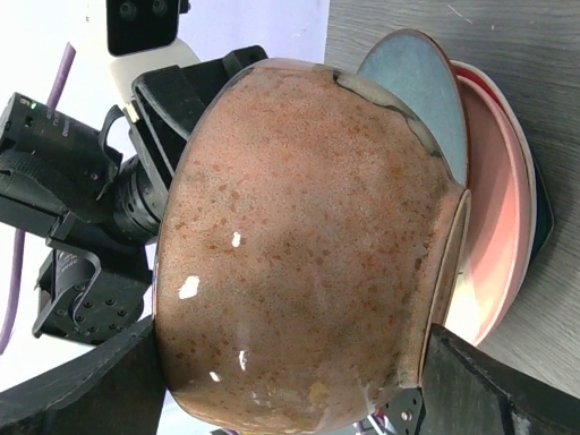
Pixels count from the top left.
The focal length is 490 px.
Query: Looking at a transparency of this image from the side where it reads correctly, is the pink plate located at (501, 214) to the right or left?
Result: right
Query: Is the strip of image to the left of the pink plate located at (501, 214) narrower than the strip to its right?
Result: no
